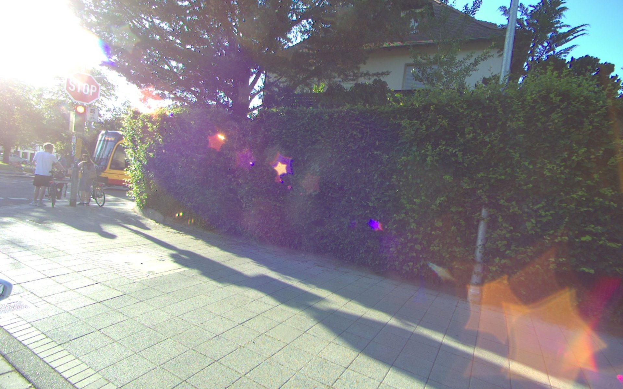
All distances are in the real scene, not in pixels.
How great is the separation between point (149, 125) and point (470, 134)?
294 inches

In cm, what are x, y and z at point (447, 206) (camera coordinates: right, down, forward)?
(210, 5, 501)

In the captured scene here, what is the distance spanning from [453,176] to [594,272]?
2032 millimetres

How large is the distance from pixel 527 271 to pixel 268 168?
4.71 metres

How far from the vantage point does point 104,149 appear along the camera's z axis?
711 inches

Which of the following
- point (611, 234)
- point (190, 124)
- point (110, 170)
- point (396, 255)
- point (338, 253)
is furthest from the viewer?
point (110, 170)

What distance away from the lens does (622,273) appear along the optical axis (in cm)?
394

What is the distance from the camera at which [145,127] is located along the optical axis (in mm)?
8795

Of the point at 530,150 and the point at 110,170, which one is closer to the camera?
the point at 530,150

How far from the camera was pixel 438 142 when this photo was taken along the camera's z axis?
16.3 ft

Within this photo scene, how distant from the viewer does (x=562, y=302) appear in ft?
14.2

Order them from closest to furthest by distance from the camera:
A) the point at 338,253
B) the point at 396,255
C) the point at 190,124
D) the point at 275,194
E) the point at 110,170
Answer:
the point at 396,255, the point at 338,253, the point at 275,194, the point at 190,124, the point at 110,170

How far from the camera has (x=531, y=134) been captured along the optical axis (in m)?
4.36

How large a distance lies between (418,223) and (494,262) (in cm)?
119

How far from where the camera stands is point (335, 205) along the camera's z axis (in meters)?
5.94

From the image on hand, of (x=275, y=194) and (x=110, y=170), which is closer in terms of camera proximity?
(x=275, y=194)

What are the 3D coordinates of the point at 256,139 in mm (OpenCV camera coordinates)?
(-1186, -1285, 6726)

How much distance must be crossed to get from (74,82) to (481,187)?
452 inches

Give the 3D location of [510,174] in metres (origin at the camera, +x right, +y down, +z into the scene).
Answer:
(2.81, -0.39, 4.57)

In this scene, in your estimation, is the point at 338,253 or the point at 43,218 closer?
the point at 338,253

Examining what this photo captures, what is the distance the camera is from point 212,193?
24.5 ft

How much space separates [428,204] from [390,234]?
802 mm

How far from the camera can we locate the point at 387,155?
17.6 feet
